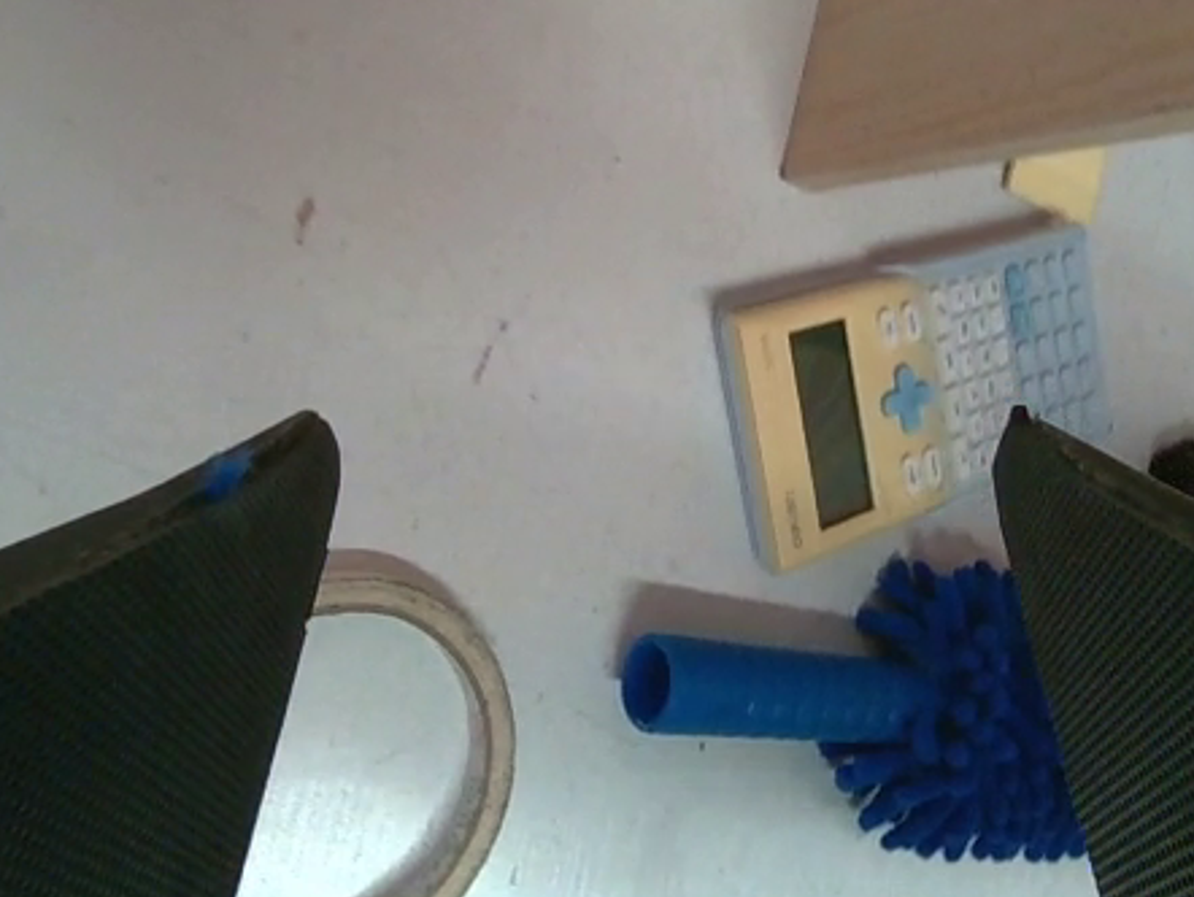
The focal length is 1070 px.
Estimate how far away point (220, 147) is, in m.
0.24
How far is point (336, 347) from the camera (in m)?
0.25
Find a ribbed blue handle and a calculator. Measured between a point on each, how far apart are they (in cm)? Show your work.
Ribbed blue handle: at (684, 687), depth ~ 26.7 cm
Calculator: at (871, 390), depth ~ 32.3 cm
Gap in the image plane ~ 9.1 cm
Depth gap = 32.3 - 26.7 = 5.6 cm
Straight-line distance = sqrt(gap in the image plane**2 + depth gap**2) = sqrt(9.1**2 + 5.6**2) = 10.7 cm
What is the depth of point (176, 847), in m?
0.10
